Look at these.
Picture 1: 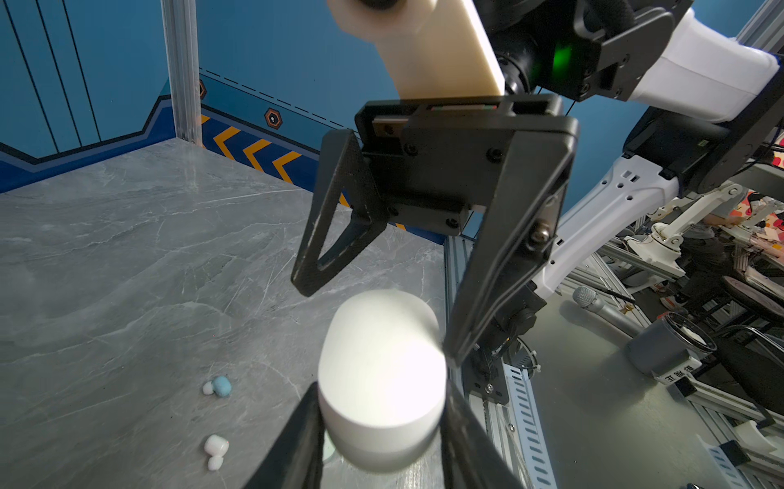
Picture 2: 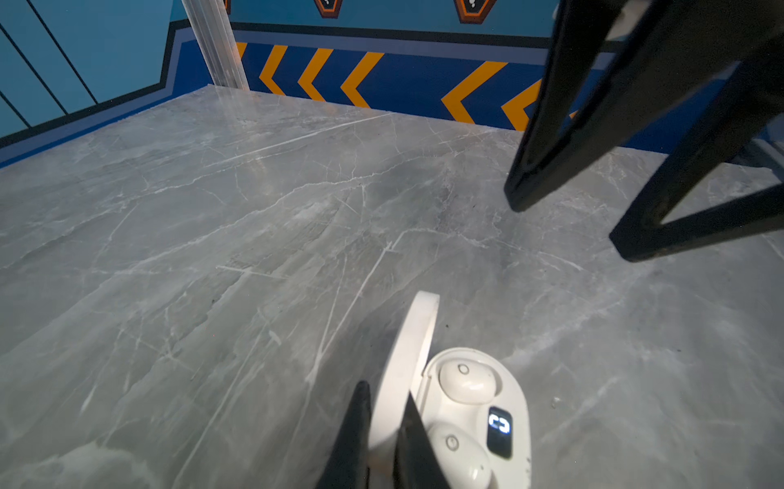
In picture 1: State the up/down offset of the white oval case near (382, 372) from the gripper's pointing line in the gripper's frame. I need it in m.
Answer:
Go 0.019m up.
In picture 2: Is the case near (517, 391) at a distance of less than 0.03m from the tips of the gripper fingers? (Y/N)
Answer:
N
